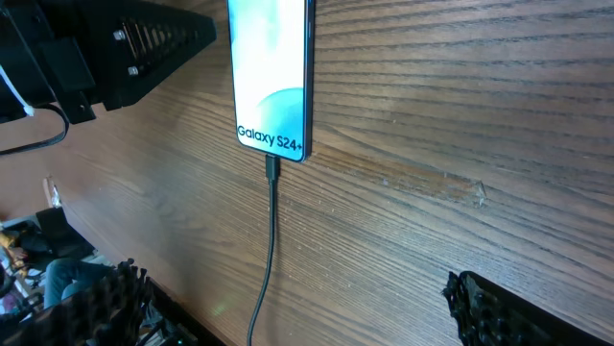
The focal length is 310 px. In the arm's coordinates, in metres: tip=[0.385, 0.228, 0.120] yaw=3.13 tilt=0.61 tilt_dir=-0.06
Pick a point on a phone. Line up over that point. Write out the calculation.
Phone: pixel (271, 23)
Spot straight below the gripper: (425, 161)
Offset right in the image: about -0.115 m
Offset up in the image: about 0.080 m
Image right, in the arm's axes = (cos(yaw), sin(yaw)) = (cos(3.13), sin(3.13)) = (-1.000, 0.012)
Image up, in the arm's axes = (-sin(yaw), cos(yaw)) = (-0.012, -1.000)
Move = offset right * image right + offset up * image up = -0.115 * (-1.000, 0.012) + 0.080 * (-0.012, -1.000) = (0.114, -0.081) m
Goal = tip + move = (0.385, 0.228) + (0.114, -0.081) = (0.499, 0.147) m
Length of the move = sqrt(0.114^2 + (-0.081)^2) = 0.140 m
Lined up already (within 0.02 m)? 0.140 >= 0.02, so no
